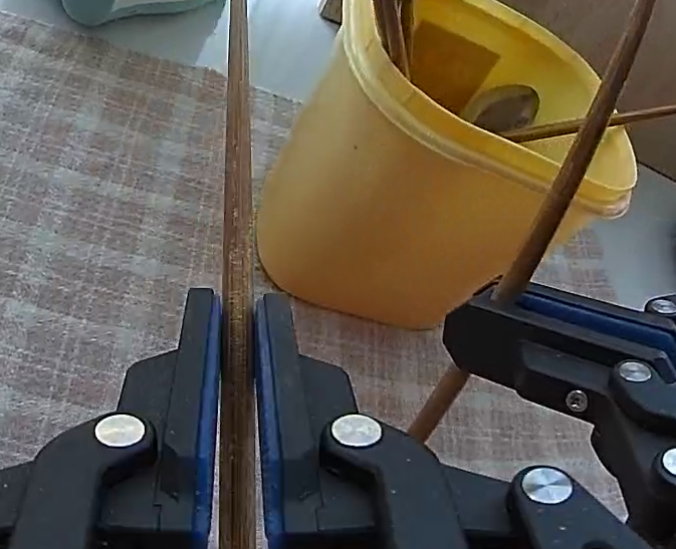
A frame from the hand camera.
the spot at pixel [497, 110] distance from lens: 31.2 cm.
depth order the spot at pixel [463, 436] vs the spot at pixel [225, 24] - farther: The spot at pixel [225, 24].
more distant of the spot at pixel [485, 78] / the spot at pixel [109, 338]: The spot at pixel [485, 78].
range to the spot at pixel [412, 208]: 23.9 cm.
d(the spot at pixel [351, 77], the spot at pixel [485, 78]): 12.3 cm.
